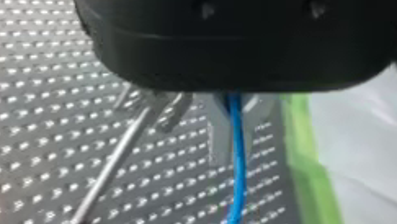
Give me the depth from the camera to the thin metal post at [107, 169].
Close to 279 mm.

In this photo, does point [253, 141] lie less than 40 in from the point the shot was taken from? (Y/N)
Y.

